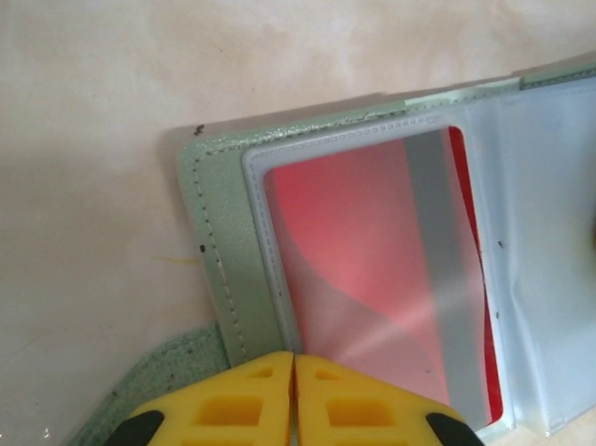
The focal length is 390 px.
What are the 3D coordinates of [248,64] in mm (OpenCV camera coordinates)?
(-11, -37, 91)

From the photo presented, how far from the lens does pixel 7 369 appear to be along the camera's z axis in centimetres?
7.8

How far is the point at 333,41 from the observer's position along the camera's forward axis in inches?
3.85

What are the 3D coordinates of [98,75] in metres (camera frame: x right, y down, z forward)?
(-0.042, -0.031, 0.081)

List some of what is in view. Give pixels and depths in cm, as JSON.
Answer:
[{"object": "red credit card", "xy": [364, 256], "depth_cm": 9.8}, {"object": "card holder", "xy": [207, 246], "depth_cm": 8.8}]

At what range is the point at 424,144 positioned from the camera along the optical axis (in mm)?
103

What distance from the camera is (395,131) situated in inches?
3.93

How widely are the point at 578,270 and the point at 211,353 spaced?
4.42 inches

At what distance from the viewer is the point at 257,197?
0.295 ft

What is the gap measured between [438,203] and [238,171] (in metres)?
0.05

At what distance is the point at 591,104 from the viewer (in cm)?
11.9

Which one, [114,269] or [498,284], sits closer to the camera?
[114,269]

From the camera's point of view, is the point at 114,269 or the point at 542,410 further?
the point at 542,410

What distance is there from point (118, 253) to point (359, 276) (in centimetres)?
5.6

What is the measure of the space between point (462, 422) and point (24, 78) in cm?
10.2

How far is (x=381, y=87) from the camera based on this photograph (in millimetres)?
103

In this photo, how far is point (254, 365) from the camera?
0.08 metres
